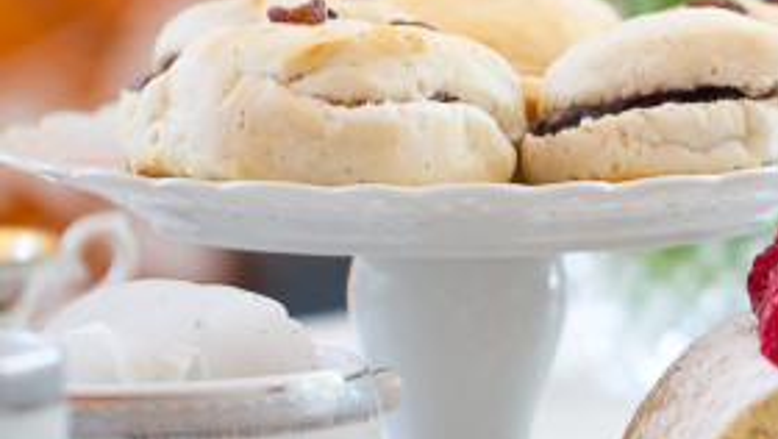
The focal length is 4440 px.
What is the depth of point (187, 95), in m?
1.05
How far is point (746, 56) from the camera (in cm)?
105.9
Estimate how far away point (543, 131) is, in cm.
105.9
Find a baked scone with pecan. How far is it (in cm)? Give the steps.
Position in the image: (329, 106)
Opposite edges: (120, 109), (520, 104)
Apparent size = sqrt((520 - 120)^2 + (109 - 104)^2) = 400 px
Real size: about 9.3 cm
Depth = focal length * real size / apparent size = 4440 * 9.3 / 400 = 103.2 cm
